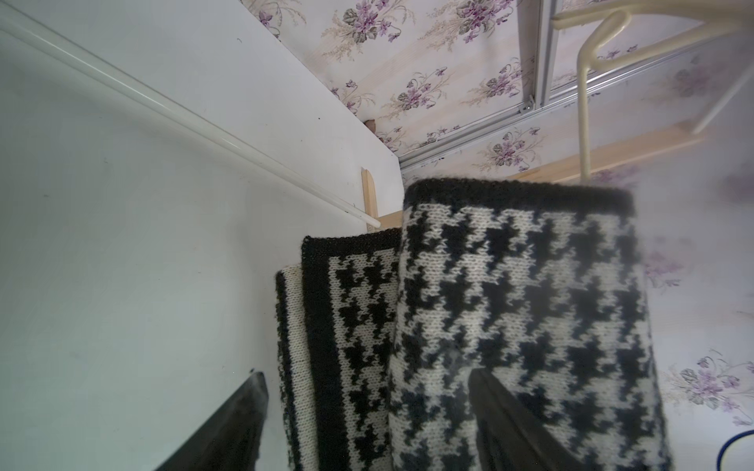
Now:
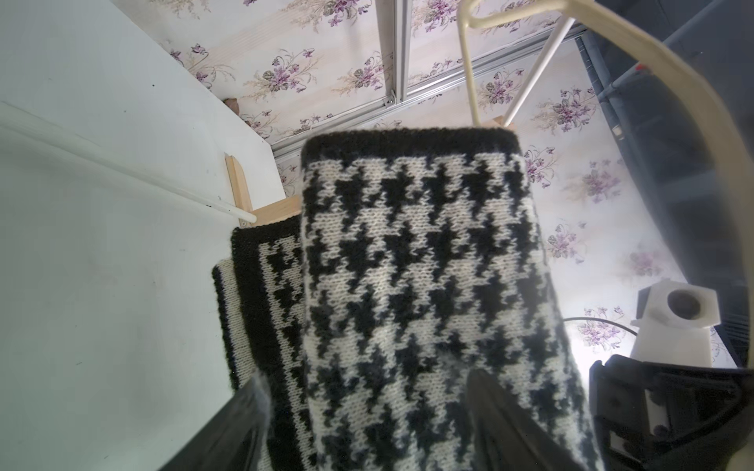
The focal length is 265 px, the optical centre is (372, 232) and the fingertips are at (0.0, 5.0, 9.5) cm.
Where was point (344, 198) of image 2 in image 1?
[449, 242]
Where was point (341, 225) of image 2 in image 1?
[443, 266]
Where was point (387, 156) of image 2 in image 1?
[495, 207]
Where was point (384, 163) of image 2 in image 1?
[491, 213]
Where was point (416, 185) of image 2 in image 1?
[520, 238]
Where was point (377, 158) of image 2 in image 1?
[485, 208]
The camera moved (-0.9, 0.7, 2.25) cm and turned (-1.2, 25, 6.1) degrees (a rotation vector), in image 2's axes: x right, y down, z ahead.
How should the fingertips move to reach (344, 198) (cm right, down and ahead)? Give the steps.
Match in image 1: (449, 242)
Lens distortion: small, but non-square pixels can throw off triangulation
Depth ≈ 10.7 cm
Right of the camera = (x − centre x) × depth ÷ focal length = (344 − 372) × 10.7 ÷ 265 = -1.1 cm
Down from the camera = (y − centre y) × depth ÷ focal length = (198 − 232) × 10.7 ÷ 265 = -1.4 cm
From the fingertips = (right, down, depth) − fingertips = (-1.1, -1.4, 10.7) − (0.0, 5.0, 9.5) = (-1.1, -6.4, 1.2) cm
Is that point where the fingertips would close? no
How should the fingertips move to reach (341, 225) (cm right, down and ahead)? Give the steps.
Match in image 1: (443, 266)
Lens distortion: small, but non-square pixels can throw off triangulation
Depth ≈ 10.6 cm
Right of the camera = (x − centre x) × depth ÷ focal length = (341 − 372) × 10.6 ÷ 265 = -1.2 cm
Down from the camera = (y − centre y) × depth ÷ focal length = (225 − 232) × 10.6 ÷ 265 = -0.3 cm
From the fingertips = (right, down, depth) − fingertips = (-1.2, -0.3, 10.6) − (0.0, 5.0, 9.5) = (-1.2, -5.3, 1.1) cm
Is that point where the fingertips would close? no
